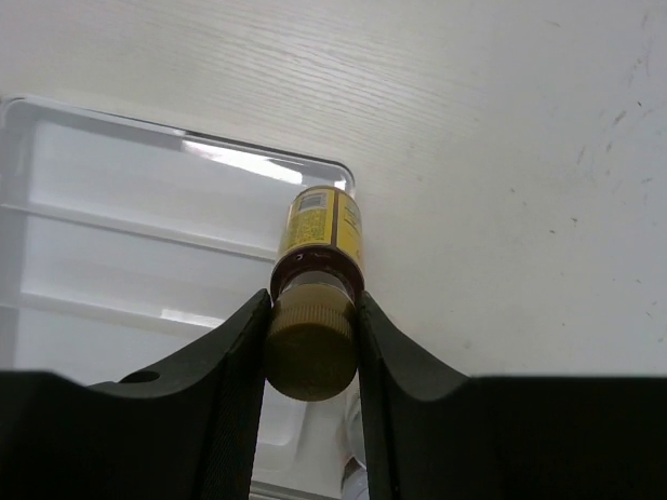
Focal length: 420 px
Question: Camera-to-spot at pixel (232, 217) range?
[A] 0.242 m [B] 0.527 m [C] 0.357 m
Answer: [C]

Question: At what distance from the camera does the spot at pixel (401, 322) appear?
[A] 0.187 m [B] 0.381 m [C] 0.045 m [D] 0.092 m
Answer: [B]

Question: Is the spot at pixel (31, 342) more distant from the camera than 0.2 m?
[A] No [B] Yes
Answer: [B]

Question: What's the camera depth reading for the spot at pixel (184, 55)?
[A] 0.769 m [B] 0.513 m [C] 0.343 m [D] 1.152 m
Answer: [C]

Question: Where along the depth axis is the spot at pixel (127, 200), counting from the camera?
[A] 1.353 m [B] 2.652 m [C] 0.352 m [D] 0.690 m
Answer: [C]

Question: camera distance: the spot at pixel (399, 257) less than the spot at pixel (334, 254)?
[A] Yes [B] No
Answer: [B]

